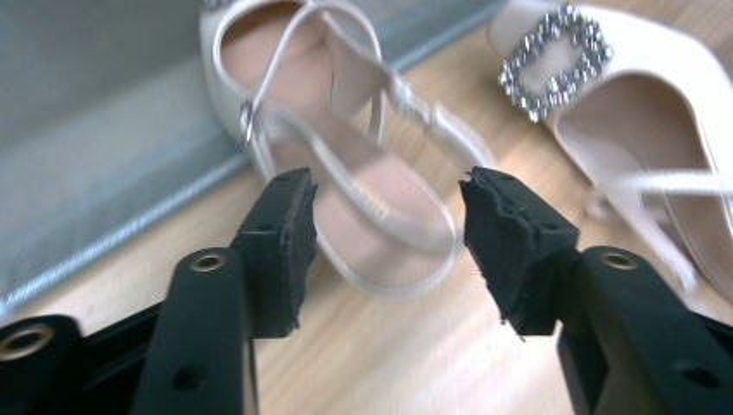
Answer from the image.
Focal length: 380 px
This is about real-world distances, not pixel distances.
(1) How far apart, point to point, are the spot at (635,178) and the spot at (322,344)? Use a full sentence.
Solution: The estimated distance from the spot at (322,344) to the spot at (635,178) is 18.0 centimeters.
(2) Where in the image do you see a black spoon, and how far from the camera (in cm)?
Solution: The camera can't see the black spoon from here.
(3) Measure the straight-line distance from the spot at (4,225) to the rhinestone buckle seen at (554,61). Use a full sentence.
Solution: The actual distance between the spot at (4,225) and the rhinestone buckle seen at (554,61) is close to 30.5 centimeters.
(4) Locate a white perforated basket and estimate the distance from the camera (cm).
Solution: I can't see the white perforated basket here.
